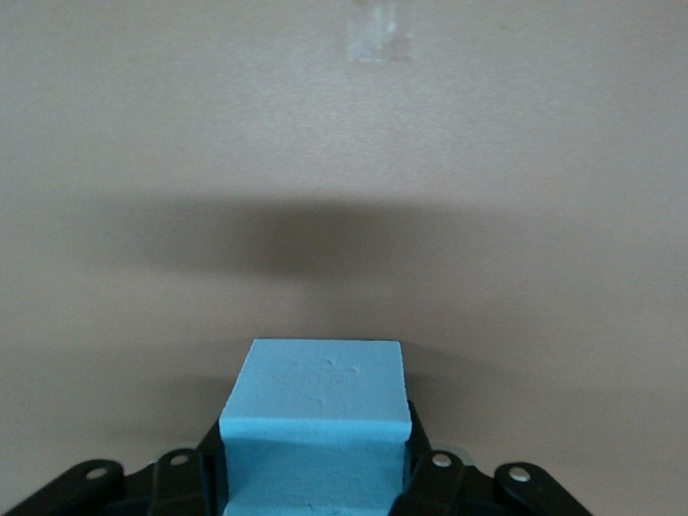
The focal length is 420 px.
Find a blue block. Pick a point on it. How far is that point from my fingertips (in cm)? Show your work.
Where the fingertips would meet: at (321, 420), depth ≈ 16.4 cm
Blue block: at (316, 419), depth ≈ 12.4 cm
Forward = object depth − fingertip depth = 12.4 − 16.4 = -4.0 cm
Right of the fingertips ≈ 0.1 cm
Down from the fingertips ≈ -1.5 cm
Straight-line distance = √(forward² + right² + down²) = √((-4.0)² + 0.1² + (-1.5)²) = 4.3 cm
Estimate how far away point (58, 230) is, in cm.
15.7
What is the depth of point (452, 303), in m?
0.166
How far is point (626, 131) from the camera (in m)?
0.151
